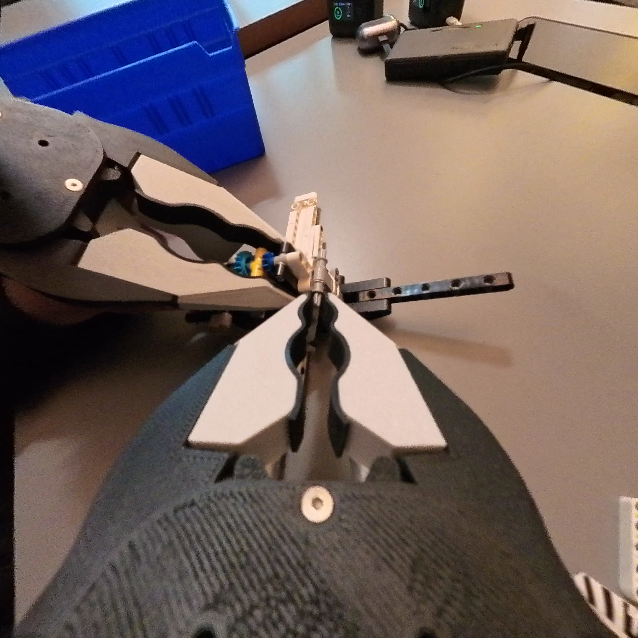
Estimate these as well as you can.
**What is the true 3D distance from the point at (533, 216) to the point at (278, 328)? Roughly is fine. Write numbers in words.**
Twenty-three centimetres.

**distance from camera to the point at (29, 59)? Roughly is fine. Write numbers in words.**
Thirty-two centimetres.

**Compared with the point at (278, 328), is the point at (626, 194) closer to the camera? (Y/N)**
N.

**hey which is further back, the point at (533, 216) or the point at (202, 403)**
The point at (533, 216).

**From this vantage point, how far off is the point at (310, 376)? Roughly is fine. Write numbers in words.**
Eighteen centimetres.

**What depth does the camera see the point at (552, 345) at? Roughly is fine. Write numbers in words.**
Sixteen centimetres.

